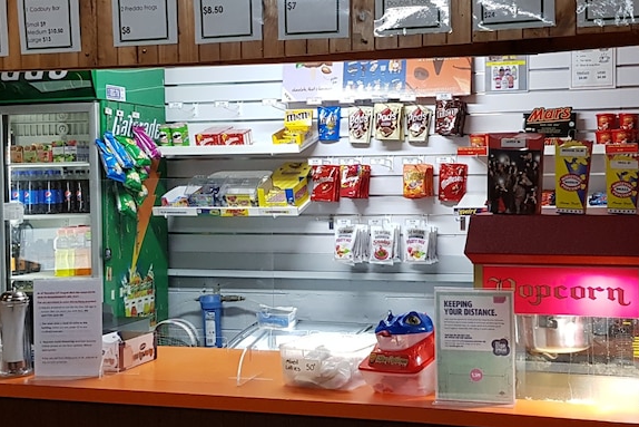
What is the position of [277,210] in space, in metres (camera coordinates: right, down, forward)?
(-0.24, -0.02, 5.22)

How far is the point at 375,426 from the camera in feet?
9.04

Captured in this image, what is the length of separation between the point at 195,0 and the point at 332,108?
2.83m

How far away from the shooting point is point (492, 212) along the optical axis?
2836 mm

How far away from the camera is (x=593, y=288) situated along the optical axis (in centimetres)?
267

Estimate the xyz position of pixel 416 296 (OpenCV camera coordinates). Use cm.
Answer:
(51, 43, 478)

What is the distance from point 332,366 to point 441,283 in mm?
2365

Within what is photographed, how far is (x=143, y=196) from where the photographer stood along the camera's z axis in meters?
5.70

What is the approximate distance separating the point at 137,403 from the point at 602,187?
124 inches

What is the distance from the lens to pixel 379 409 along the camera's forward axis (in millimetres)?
2724

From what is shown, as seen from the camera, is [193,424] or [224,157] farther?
[224,157]

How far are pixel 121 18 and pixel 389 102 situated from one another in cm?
286

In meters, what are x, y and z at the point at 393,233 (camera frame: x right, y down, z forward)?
(0.44, 0.12, 5.43)

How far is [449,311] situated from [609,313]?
46 centimetres

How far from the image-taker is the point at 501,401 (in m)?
2.66

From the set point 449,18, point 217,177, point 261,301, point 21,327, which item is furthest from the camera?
point 217,177

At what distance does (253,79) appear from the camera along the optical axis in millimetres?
5824

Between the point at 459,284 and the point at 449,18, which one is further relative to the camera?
the point at 459,284

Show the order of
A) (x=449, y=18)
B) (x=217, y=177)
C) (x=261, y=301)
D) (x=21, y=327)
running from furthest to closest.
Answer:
1. (x=217, y=177)
2. (x=261, y=301)
3. (x=21, y=327)
4. (x=449, y=18)

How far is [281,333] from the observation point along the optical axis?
452cm

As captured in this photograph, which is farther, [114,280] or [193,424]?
[114,280]

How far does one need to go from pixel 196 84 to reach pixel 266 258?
1.80m

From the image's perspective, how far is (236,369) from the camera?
3.24 metres
